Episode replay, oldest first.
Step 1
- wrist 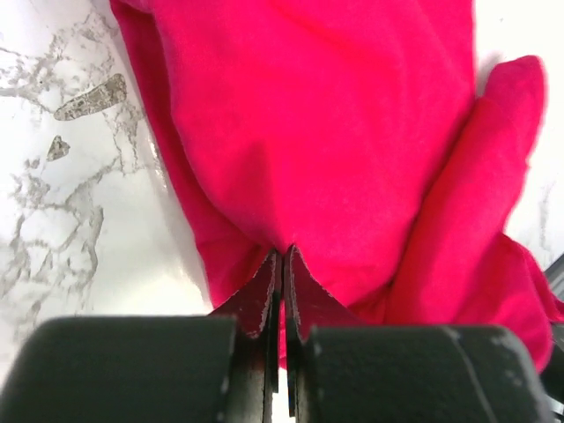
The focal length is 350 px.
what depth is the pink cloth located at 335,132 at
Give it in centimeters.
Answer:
18.6 cm
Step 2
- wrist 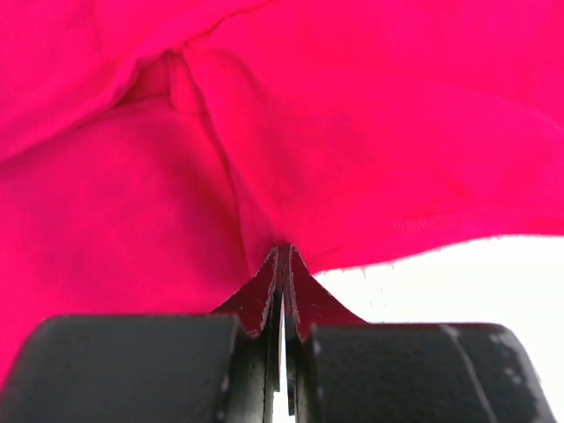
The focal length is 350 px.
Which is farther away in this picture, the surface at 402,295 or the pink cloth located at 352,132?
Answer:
The surface at 402,295
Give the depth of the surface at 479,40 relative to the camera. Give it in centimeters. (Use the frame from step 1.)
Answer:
24.7 cm
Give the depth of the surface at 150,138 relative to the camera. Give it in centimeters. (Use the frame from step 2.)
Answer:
13.3 cm
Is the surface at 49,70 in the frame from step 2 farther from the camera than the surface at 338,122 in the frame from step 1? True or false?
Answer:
False
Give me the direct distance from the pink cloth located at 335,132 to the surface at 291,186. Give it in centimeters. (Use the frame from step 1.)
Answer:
4.0 cm
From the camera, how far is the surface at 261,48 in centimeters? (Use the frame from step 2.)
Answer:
13.2 cm
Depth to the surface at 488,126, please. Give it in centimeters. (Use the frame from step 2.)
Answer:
14.7 cm
